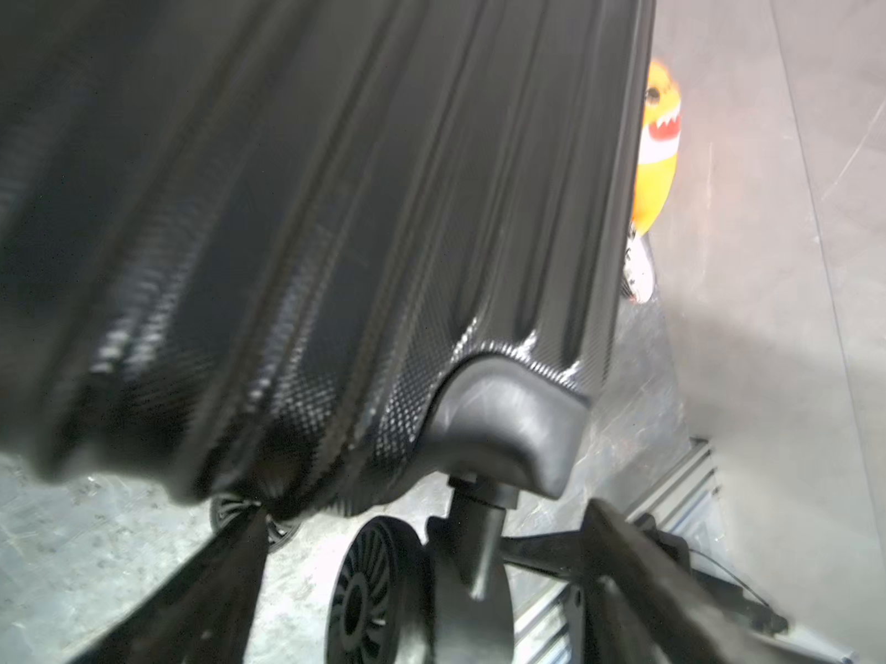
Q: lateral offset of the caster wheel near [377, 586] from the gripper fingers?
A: left 14mm
